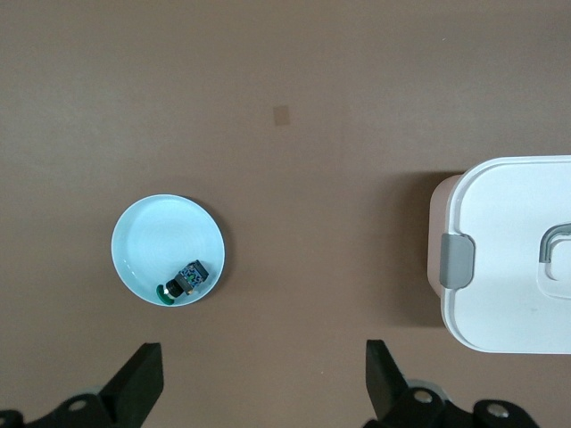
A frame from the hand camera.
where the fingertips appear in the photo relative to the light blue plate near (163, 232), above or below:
below
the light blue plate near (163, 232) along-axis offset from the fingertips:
402 mm
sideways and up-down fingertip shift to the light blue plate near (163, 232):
left 194 mm; up 4 mm
